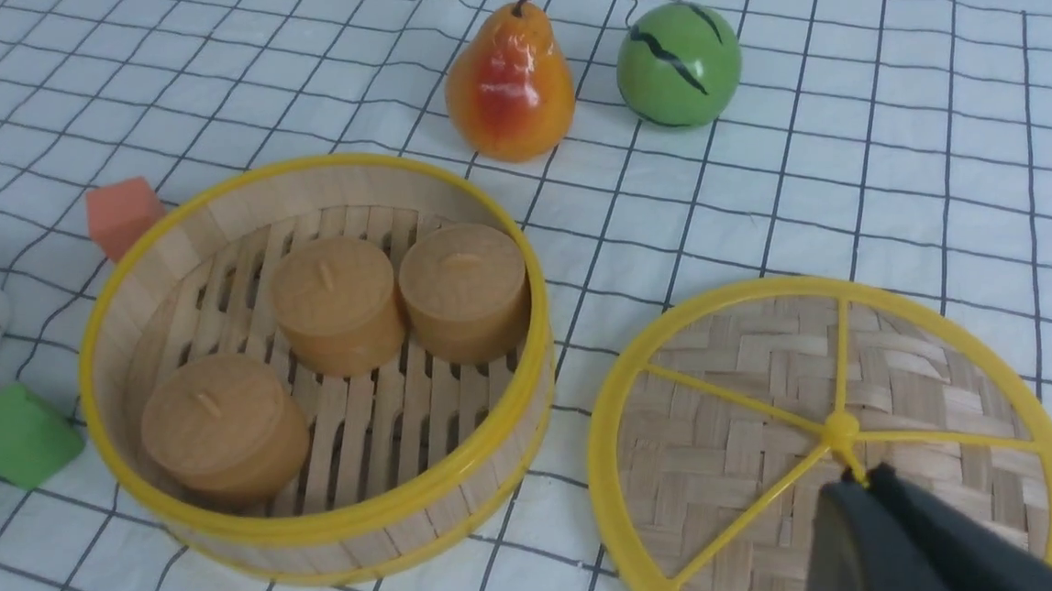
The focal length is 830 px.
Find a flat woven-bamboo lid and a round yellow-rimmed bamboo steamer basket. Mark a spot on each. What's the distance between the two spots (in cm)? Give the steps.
Flat woven-bamboo lid: at (744, 366), depth ≈ 41.4 cm
Round yellow-rimmed bamboo steamer basket: at (304, 530), depth ≈ 34.5 cm
Offset across the image ≈ 21.1 cm
Depth offset = 41.4 - 34.5 = 6.9 cm
Distance = sqrt(offset across the image^2 + depth offset^2) = sqrt(21.1^2 + 6.9^2) = 22.2 cm
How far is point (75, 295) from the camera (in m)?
0.519
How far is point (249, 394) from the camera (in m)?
0.376
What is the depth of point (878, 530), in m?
0.105
